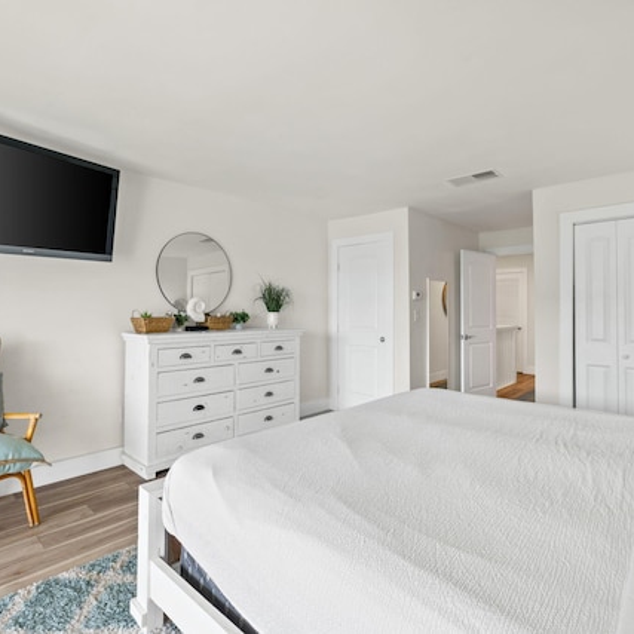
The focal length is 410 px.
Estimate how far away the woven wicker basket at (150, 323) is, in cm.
317.4
